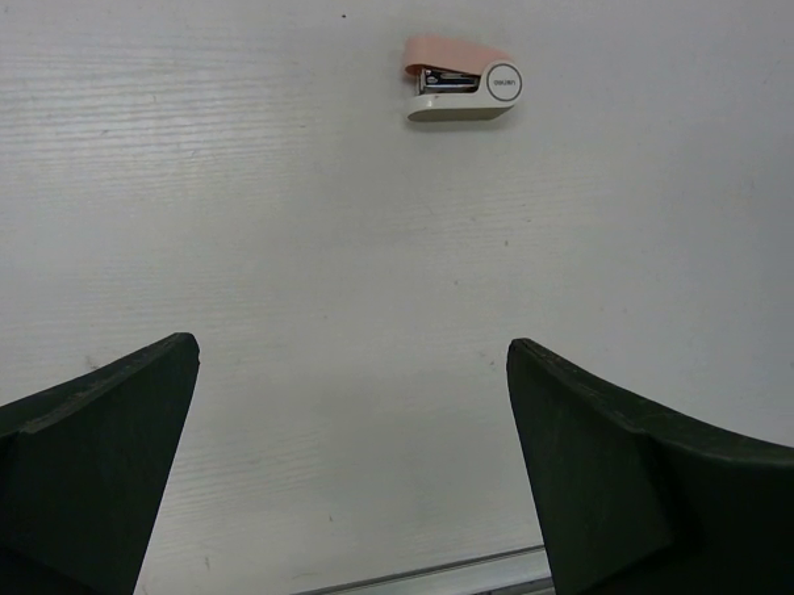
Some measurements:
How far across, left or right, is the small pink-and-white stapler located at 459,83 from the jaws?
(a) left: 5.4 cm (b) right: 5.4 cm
(b)
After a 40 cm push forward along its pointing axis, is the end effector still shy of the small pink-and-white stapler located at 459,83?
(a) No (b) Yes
(a)
